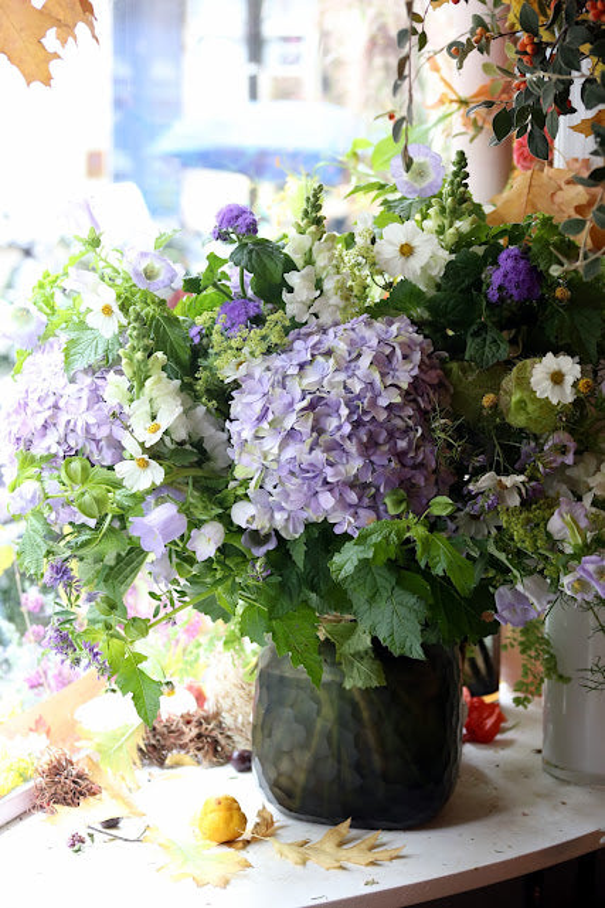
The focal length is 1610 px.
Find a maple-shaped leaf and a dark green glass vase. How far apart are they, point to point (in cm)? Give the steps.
Maple-shaped leaf: pixel (335, 849), depth ≈ 138.9 cm
Dark green glass vase: pixel (359, 740), depth ≈ 142.4 cm
Difference across the image ≈ 9.0 cm
Depth difference = 142.4 - 138.9 = 3.5 cm
Distance = sqrt(difference across the image^2 + depth difference^2) = sqrt(9.0^2 + 3.5^2) = 9.7 cm
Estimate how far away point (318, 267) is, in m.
1.333
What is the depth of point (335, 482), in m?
1.253
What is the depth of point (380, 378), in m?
1.255
